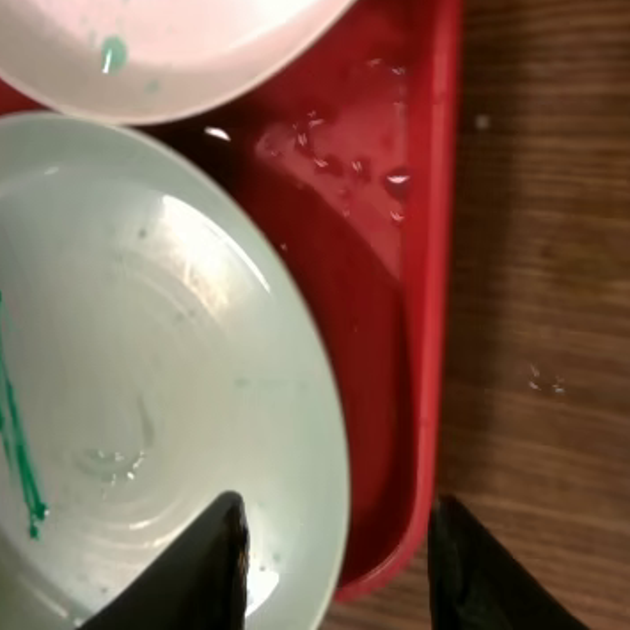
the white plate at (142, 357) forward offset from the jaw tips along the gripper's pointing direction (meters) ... 0.085
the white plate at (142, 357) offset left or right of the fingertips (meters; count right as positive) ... -0.061
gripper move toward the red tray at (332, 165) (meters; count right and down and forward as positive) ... -0.002, -0.043, 0.078
